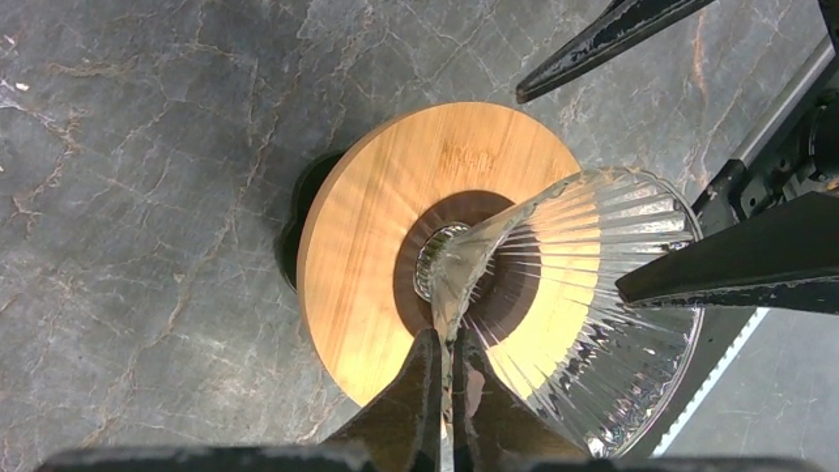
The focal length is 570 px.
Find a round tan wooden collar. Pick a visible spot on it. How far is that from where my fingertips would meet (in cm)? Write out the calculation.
Where the fingertips would meet: pixel (448, 341), depth ≈ 14.9 cm
Round tan wooden collar: pixel (460, 158), depth ≈ 19.1 cm
Forward = object depth − fingertip depth = 19.1 − 14.9 = 4.2 cm
Right of the fingertips ≈ 0.4 cm
Down from the fingertips ≈ -5.6 cm
Distance = √(forward² + right² + down²) = √(4.2² + 0.4² + (-5.6)²) = 7.0 cm
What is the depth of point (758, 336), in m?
0.461
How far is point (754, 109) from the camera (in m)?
0.401
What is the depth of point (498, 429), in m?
0.083
